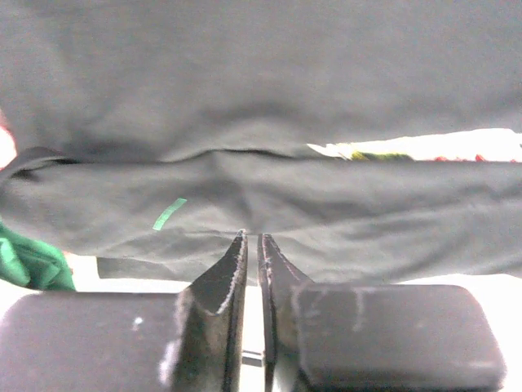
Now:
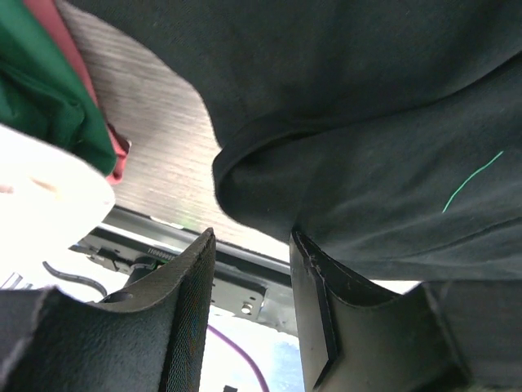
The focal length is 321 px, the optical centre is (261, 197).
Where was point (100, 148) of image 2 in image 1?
[66, 285]
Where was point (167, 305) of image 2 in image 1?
on the gripper
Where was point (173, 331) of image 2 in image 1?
on the gripper
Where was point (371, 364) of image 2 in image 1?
on the gripper
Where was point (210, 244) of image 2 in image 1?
on the gripper
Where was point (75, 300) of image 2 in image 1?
on the gripper
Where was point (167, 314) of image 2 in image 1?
on the gripper
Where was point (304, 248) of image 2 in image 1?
on the gripper
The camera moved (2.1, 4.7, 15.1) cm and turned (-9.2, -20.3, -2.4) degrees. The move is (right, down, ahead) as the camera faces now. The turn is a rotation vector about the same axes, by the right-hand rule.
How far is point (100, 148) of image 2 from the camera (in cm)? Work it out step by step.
Match in image 1: (66, 285)
Lens distortion: small
With the camera's turn undone = (66, 285) rotated by (9.2, 20.3, 2.4) degrees = (200, 219)
Parallax in x = 200 - 100 = 100 px
Pixels from centre = 200 - 261 = -61 px
Depth = (focal length * move right - pixels from centre * move ahead) / parallax = (321 * 2.1 - (-61) * 15.1) / 100 = (674.1 - (-921.1)) / 100 = 1595.2 / 100 = 16.0 cm
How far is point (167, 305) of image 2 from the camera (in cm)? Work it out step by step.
Match in image 1: it moves with the camera, so can't triangulate
Estimated depth: about 6.7 cm
